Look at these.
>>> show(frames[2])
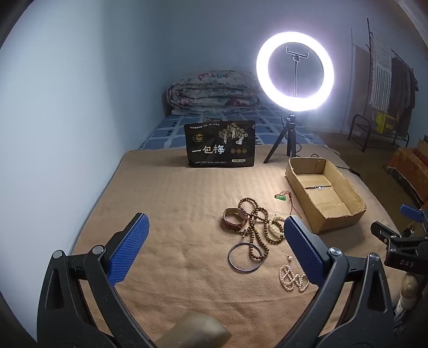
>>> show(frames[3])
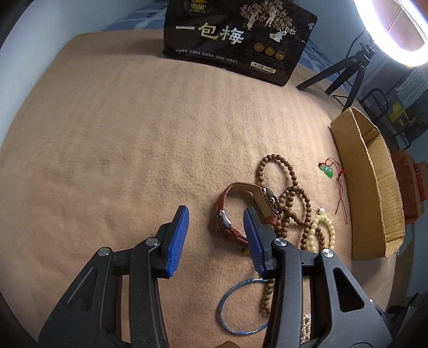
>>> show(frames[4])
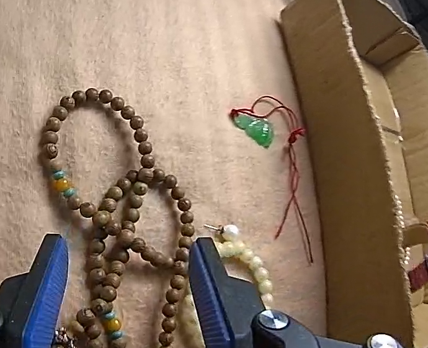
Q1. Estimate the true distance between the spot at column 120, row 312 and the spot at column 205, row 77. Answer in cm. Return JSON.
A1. {"result_cm": 14.1}

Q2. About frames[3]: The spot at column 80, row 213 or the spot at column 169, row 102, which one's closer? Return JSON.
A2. {"result": "spot at column 80, row 213"}

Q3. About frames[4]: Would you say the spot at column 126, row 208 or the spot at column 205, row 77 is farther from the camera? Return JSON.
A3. {"result": "spot at column 205, row 77"}

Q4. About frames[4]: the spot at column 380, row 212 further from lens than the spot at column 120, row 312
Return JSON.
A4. {"result": true}

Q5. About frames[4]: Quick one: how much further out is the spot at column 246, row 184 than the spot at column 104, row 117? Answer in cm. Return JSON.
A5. {"result_cm": 4.3}

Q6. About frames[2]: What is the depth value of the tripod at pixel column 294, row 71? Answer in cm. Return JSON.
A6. {"result_cm": 40.2}

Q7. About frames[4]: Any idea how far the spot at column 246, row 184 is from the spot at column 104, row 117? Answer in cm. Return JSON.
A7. {"result_cm": 8.9}

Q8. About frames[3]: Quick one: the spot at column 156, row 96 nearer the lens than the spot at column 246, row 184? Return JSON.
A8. {"result": false}

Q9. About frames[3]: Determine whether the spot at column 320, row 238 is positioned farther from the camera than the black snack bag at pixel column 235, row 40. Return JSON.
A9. {"result": false}

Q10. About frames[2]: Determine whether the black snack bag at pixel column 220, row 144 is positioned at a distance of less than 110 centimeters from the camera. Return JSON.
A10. {"result": true}

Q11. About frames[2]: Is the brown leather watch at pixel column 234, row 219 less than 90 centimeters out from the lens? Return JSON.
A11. {"result": true}

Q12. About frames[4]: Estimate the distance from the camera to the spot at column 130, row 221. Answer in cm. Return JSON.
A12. {"result_cm": 16.7}

